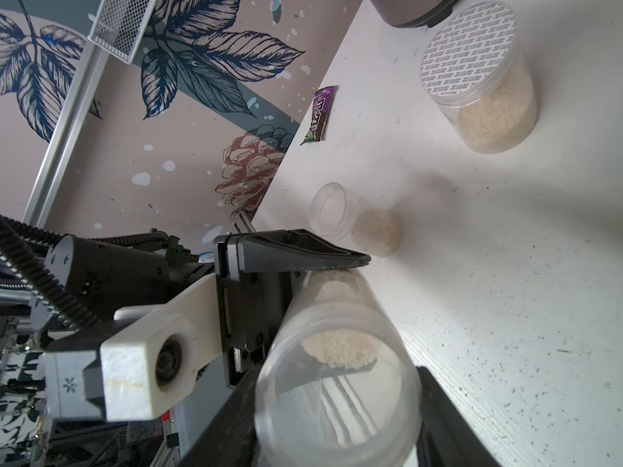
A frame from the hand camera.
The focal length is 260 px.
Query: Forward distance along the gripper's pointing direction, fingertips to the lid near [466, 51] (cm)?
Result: 21.5 cm
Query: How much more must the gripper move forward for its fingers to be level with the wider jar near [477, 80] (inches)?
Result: 7.5 in
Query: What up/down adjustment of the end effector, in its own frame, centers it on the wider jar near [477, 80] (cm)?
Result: up by 9.5 cm
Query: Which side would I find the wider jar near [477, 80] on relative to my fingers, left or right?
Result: right
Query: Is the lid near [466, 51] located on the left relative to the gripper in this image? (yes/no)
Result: no
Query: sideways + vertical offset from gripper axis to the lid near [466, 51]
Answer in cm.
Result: right by 11.2 cm, then up by 11.7 cm
